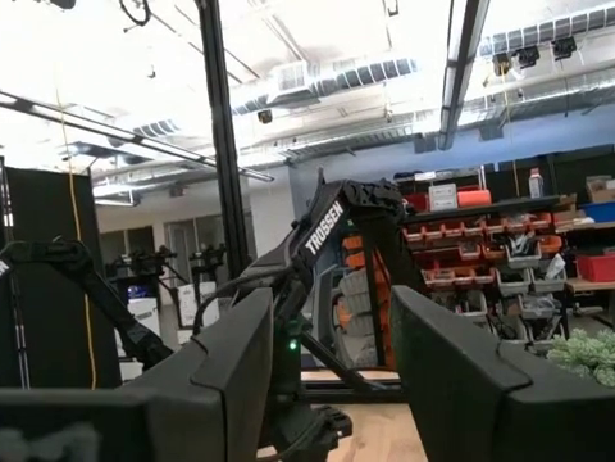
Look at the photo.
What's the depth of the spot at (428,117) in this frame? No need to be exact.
Around 185 inches
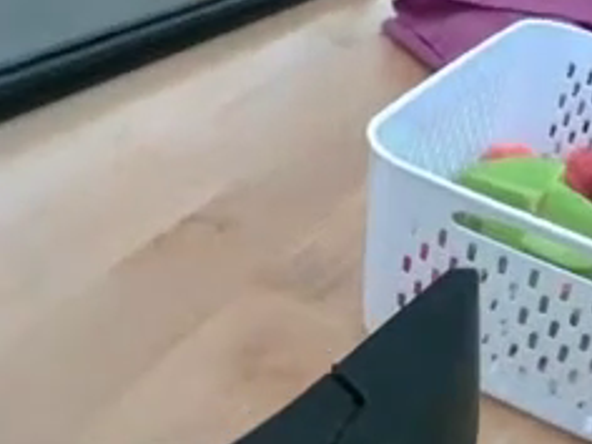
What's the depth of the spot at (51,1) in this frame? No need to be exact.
Around 95 inches
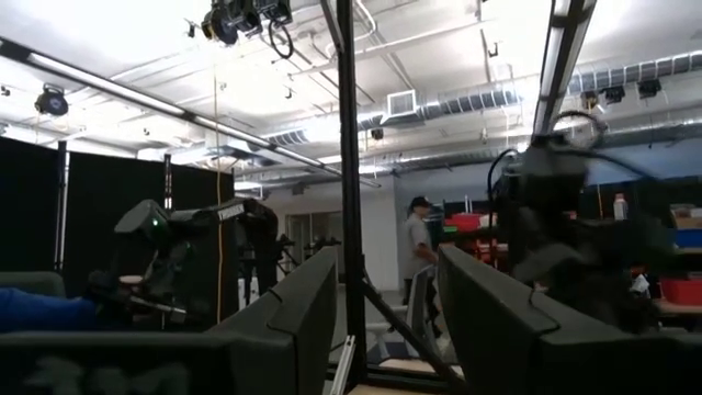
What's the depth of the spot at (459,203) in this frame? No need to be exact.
Around 192 inches
